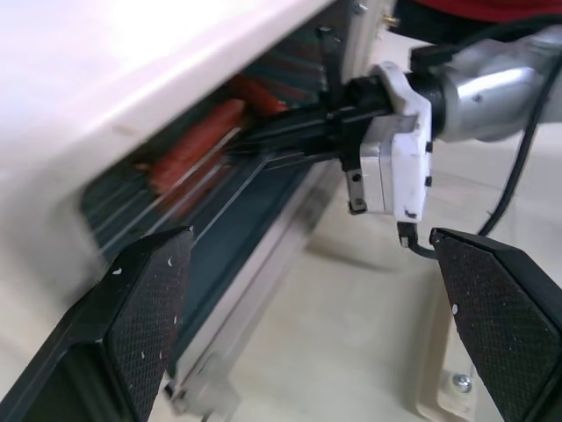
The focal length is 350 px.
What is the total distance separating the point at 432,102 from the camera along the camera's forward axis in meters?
0.203

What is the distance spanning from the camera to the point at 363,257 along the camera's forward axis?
0.903 feet

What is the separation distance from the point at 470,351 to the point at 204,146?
8.10 inches

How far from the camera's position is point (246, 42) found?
0.349 feet

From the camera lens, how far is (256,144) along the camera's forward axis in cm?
22.5

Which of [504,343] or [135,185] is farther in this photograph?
[135,185]

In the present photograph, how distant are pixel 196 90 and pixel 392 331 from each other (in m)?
0.210

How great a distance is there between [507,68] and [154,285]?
0.224 m

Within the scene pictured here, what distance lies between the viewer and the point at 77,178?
74 mm

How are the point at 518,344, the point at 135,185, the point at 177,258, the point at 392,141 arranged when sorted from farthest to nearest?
the point at 135,185
the point at 392,141
the point at 177,258
the point at 518,344

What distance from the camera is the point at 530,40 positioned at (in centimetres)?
20.1

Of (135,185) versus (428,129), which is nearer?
(428,129)

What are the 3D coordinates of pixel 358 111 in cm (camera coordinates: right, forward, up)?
(4.4, 19.6, 5.7)

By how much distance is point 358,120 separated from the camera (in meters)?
0.194

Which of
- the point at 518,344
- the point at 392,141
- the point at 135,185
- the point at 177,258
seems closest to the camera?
the point at 518,344

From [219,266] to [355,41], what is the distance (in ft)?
0.614

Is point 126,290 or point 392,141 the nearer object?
point 126,290

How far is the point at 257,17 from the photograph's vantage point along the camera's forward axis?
11.4cm

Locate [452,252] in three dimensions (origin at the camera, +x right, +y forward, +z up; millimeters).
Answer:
(45, 90, -11)

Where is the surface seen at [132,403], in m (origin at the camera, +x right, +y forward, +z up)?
(-0.027, 0.062, -0.035)

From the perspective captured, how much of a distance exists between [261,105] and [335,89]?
0.070m

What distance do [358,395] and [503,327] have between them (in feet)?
0.544

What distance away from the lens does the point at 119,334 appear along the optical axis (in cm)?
6.0
